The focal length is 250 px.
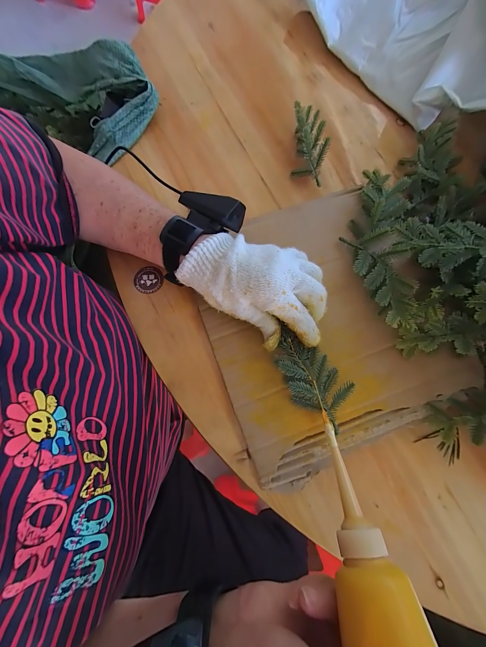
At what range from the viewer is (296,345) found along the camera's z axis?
26.0cm

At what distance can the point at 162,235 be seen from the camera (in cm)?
24.0

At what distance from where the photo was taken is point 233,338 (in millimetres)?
272

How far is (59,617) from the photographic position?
176 millimetres

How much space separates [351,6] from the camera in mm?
368

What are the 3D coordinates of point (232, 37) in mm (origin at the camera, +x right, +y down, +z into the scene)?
(-17, -445, 389)

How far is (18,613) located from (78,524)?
0.048 metres

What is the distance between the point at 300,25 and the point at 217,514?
0.787 metres

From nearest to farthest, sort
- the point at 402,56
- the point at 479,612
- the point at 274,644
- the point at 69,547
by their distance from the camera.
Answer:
the point at 274,644
the point at 69,547
the point at 479,612
the point at 402,56

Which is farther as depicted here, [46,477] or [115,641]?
[115,641]

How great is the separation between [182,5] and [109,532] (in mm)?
732

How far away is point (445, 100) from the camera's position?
0.312 m

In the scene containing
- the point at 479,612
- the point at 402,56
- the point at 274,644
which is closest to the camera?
the point at 274,644

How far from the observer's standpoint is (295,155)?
33.4 centimetres

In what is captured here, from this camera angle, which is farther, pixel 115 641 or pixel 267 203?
pixel 267 203

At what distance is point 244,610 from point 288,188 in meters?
0.412

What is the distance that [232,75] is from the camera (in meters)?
0.375

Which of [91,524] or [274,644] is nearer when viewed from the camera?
[274,644]

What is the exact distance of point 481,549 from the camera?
23.3cm

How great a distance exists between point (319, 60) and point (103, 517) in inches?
24.60

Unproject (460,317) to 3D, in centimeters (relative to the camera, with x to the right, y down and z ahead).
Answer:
(20.5, -0.5, 23.6)

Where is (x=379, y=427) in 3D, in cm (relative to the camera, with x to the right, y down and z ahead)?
(13.6, 10.4, 25.0)

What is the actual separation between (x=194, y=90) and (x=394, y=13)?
0.941 ft
